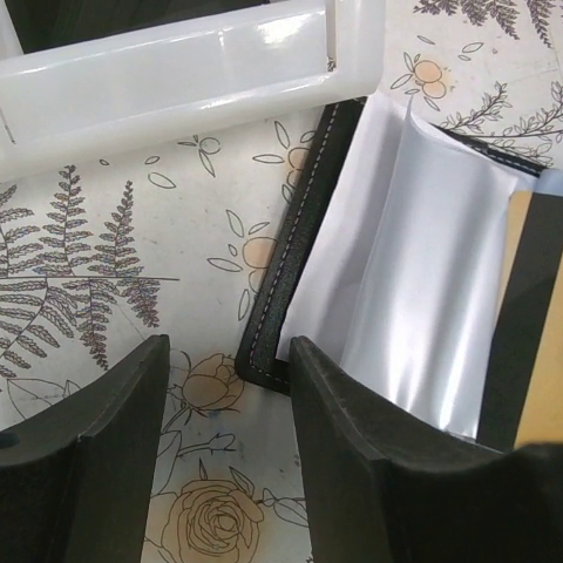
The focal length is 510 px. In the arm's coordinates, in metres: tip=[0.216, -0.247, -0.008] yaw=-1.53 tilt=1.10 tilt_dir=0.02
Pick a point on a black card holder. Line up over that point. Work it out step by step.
Black card holder: at (262, 368)
Where the gripper would land: (230, 351)
Error right in the image ≈ 0.010 m
Error up in the image ≈ -0.004 m
Image right, in the arm's axes = (cos(yaw), sin(yaw)) = (cos(-1.53), sin(-1.53)) = (0.041, -0.999)
Image up, in the arm's axes = (-sin(yaw), cos(yaw)) = (0.999, 0.041)
Move = error right × image right + error up × image up = 0.010 × (0.041, -0.999) + (-0.004) × (0.999, 0.041) = (-0.004, -0.010) m
Target = tip + move = (0.216, -0.247) + (-0.004, -0.010) = (0.212, -0.257) m
Distance to move = √((-0.004)² + (-0.010)²) = 0.011 m
Lined up already (within 0.02 m)? 0.011 < 0.02, so yes
